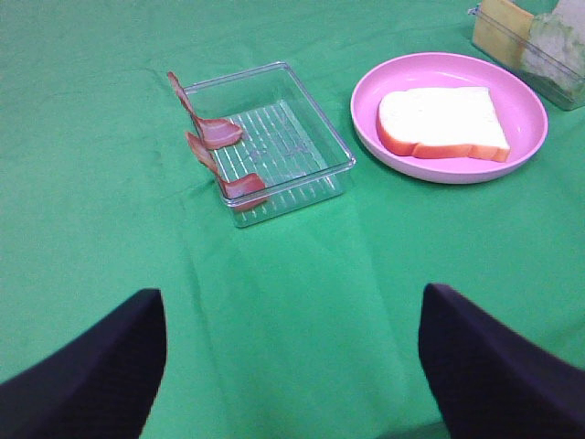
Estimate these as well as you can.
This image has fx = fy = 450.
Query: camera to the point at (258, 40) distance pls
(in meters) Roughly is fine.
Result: 0.67 m
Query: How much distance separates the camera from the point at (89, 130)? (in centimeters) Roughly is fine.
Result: 55 cm
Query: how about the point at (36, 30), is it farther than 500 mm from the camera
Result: Yes
